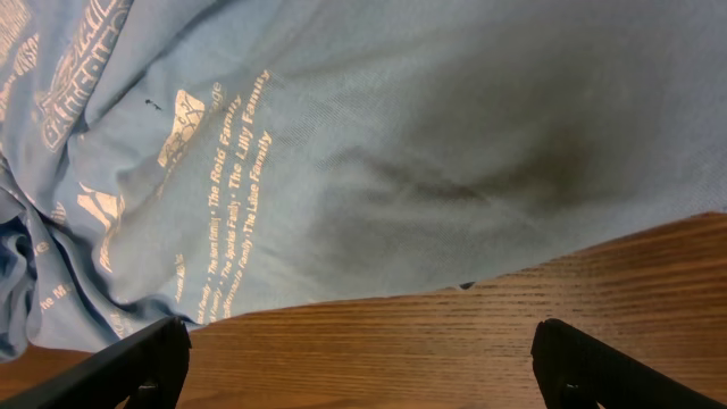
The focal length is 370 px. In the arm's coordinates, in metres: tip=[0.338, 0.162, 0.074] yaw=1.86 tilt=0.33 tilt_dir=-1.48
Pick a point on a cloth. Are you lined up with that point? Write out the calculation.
Cloth: at (276, 153)
Spot straight below the gripper: (410, 233)
Offset right in the image ≈ -0.056 m
Offset up in the image ≈ 0.030 m
Image right, in the arm's axes = (cos(yaw), sin(yaw)) = (cos(1.86), sin(1.86)) = (-0.285, 0.958)
Image up, in the arm's axes = (-sin(yaw), cos(yaw)) = (-0.958, -0.285)
Move = offset right * image right + offset up * image up = -0.056 * (-0.285, 0.958) + 0.030 * (-0.958, -0.285) = (-0.013, -0.062) m
Target = tip + move = (0.338, 0.162) + (-0.013, -0.062) = (0.325, 0.100) m
Length of the move = sqrt((-0.013)^2 + (-0.062)^2) = 0.063 m
Lined up (within 0.02 m)? 0.063 >= 0.02, so no
